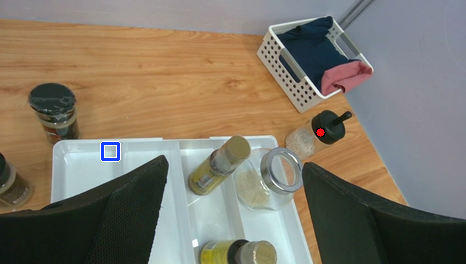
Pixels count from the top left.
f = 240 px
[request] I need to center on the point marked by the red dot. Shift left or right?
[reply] Right.
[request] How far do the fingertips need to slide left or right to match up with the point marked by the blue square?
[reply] Left: 19 cm.
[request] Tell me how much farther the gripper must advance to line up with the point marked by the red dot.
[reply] Approximately 20 cm.
